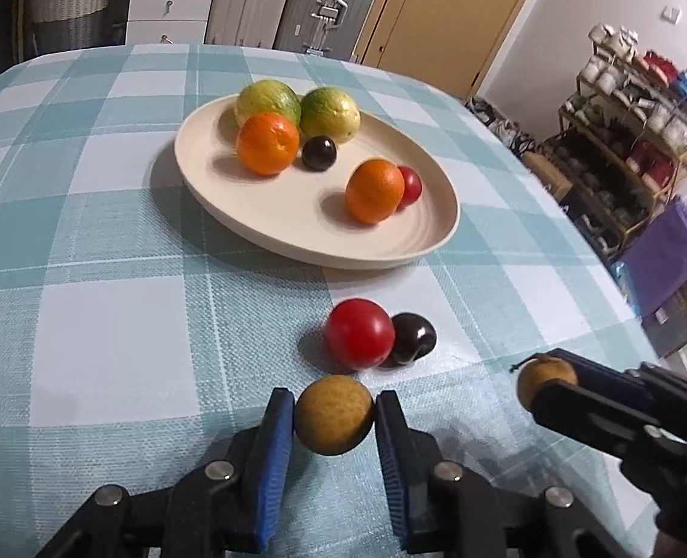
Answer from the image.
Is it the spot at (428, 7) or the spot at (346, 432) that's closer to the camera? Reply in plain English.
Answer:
Pretty sure it's the spot at (346, 432).
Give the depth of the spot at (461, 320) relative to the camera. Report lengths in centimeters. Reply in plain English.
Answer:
About 20.7 cm.
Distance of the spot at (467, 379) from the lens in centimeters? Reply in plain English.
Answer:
The spot at (467, 379) sits about 18.1 cm away.
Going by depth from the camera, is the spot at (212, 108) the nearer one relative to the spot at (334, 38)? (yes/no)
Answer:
Yes
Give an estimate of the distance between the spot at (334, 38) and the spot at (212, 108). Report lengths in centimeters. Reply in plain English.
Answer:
Approximately 139.6 cm.
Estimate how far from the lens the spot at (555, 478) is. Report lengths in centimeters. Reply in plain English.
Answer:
It's 15.7 cm away.
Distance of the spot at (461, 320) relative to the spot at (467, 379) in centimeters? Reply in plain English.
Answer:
Around 3.9 cm, point to point.
